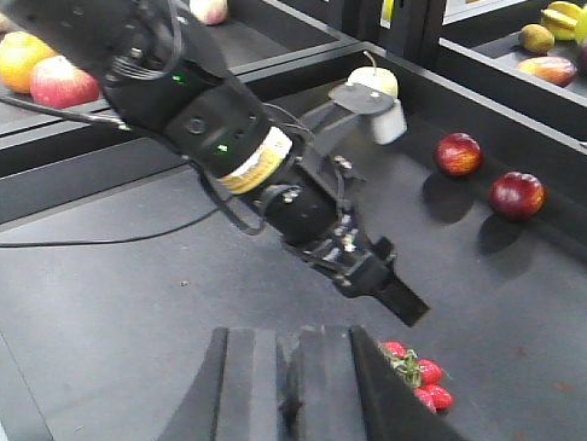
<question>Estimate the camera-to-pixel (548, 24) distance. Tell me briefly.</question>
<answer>Looks like 124.0 cm.</answer>
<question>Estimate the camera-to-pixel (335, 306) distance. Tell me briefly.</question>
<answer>Looks like 63.0 cm.</answer>
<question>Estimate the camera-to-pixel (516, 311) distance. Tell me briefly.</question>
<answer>Looks like 64.1 cm.</answer>
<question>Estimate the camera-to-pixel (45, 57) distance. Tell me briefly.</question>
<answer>Looks like 93.2 cm.</answer>
